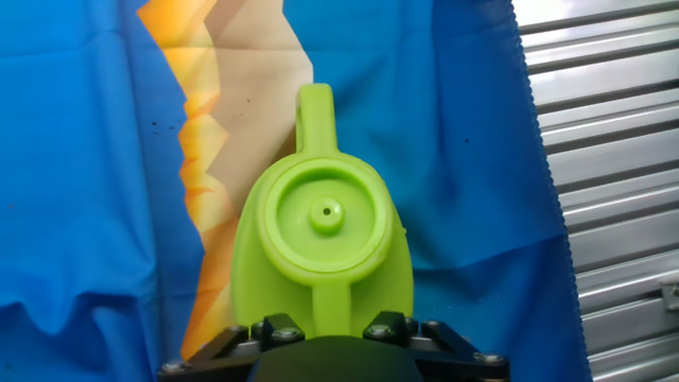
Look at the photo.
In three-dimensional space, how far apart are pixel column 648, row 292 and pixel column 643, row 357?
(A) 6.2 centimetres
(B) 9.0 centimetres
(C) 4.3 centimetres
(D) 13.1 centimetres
A

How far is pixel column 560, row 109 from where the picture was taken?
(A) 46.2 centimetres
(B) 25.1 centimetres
A

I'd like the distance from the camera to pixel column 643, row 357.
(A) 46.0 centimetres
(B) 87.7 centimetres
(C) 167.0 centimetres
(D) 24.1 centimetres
A

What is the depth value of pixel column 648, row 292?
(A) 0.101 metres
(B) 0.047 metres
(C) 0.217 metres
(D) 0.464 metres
D

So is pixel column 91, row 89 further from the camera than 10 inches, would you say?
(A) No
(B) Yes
B

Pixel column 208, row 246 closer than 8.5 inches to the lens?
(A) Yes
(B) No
B

